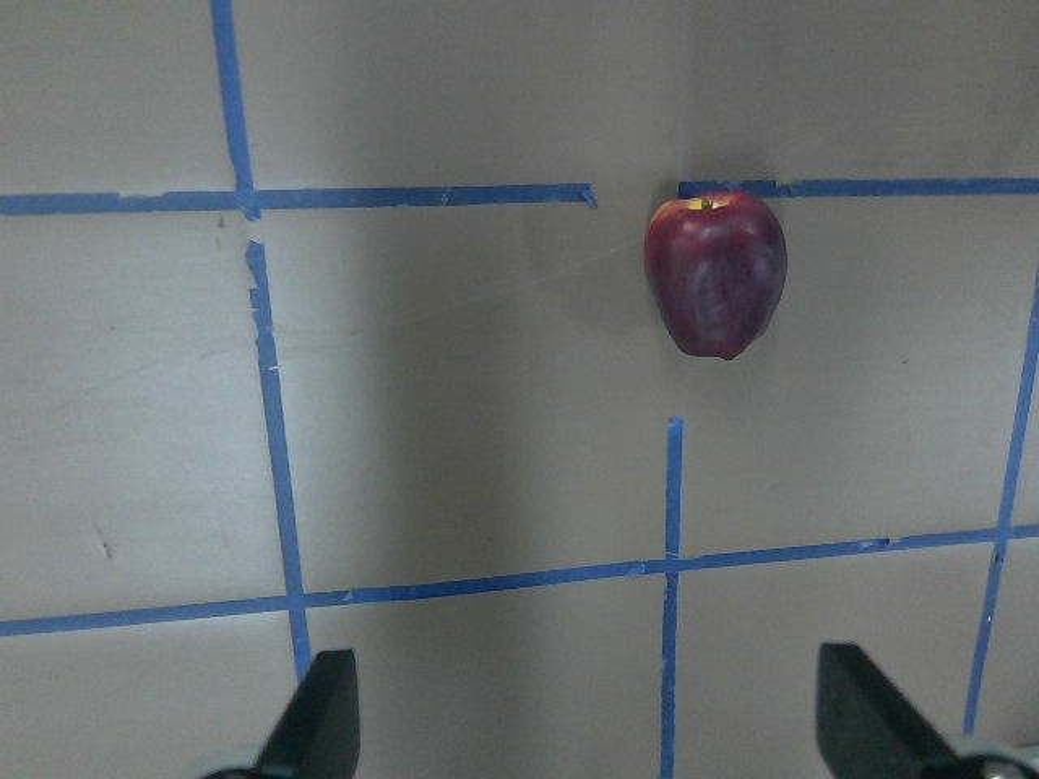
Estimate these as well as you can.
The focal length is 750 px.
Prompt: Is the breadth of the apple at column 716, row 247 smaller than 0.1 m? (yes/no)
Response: yes

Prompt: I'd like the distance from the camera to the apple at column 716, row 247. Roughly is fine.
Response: 38 cm

